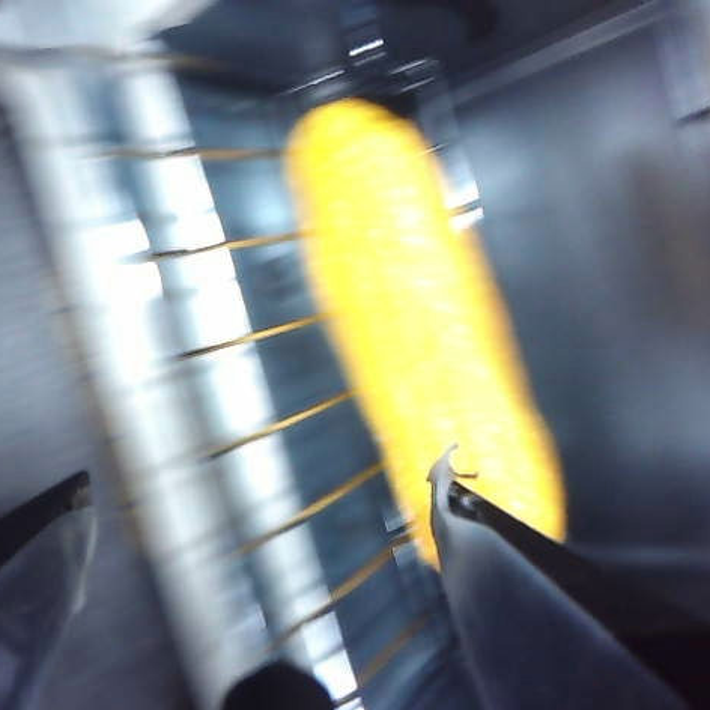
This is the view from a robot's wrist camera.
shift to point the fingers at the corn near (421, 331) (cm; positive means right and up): [+4.4, +1.1]
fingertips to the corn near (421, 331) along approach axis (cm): 6.5
